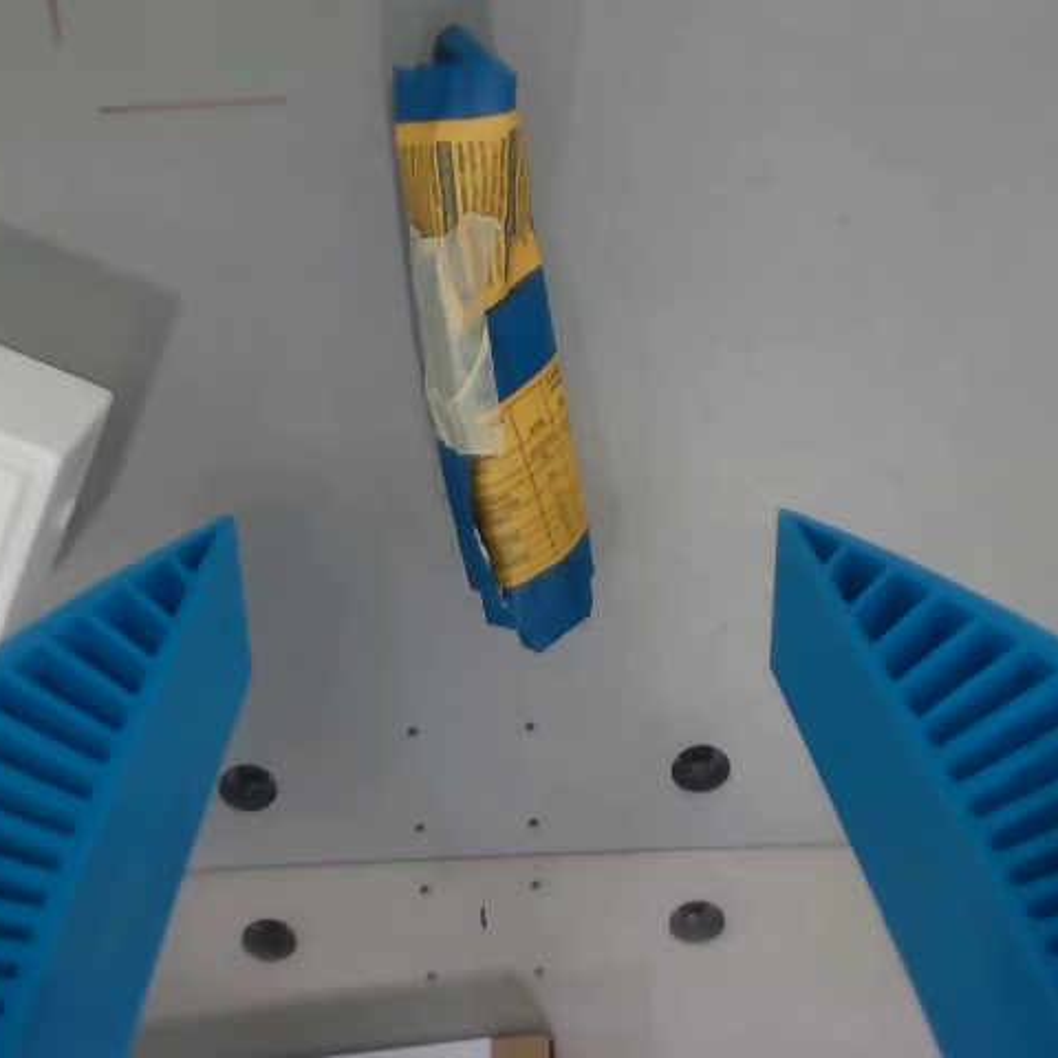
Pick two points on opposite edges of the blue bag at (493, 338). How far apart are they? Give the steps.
True size ≈ 3.4 cm
Opposite edges: (420, 351), (551, 329)
Size in the image = √((551 − 420)² + (351 − 329)²) = 133 px
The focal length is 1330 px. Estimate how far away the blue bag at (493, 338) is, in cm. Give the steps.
Distance = focal length × true size / size in the image = 1330 × 3.4 / 133 = 34.0 cm
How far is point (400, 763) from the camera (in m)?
0.41
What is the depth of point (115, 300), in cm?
34.8
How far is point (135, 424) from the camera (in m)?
0.36
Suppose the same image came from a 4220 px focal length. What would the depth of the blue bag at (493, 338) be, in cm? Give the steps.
Distance = focal length × true size / size in the image = 4220 × 3.4 / 133 = 107.9 cm
